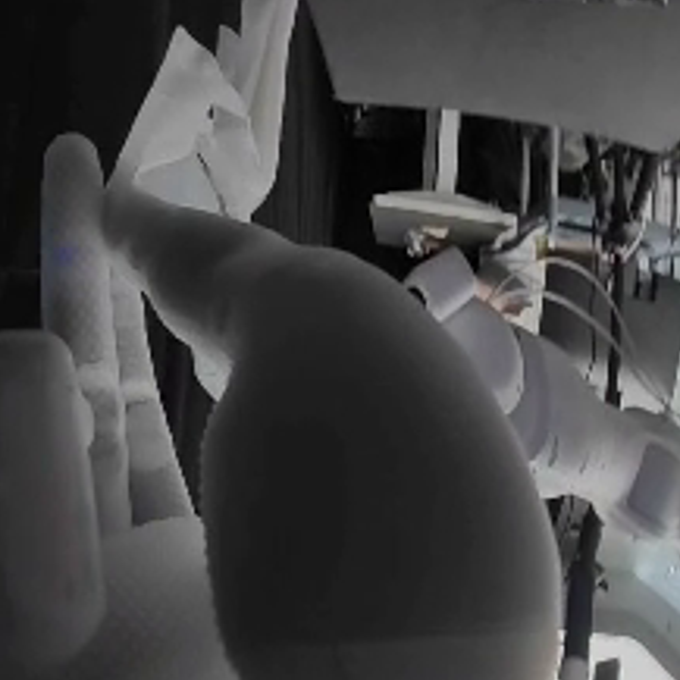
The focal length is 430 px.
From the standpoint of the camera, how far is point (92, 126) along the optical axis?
0.485 meters

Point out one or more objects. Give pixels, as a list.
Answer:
- mask [217, 104]

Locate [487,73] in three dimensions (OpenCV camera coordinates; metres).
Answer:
(0.233, -0.304, 0.580)

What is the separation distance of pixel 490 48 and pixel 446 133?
1.179 metres

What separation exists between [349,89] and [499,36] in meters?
0.278

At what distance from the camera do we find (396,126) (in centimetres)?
263.4

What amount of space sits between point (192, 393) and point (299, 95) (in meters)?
1.039

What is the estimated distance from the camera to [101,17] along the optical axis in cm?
45.9

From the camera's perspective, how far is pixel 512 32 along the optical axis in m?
0.479

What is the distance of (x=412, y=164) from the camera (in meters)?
2.811

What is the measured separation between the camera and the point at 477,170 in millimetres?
1969

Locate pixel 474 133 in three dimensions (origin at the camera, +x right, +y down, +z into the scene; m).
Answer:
(0.665, -0.754, 1.912)

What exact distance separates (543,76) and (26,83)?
68.6cm

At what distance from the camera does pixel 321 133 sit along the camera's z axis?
6.486ft

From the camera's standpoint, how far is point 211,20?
0.777 meters
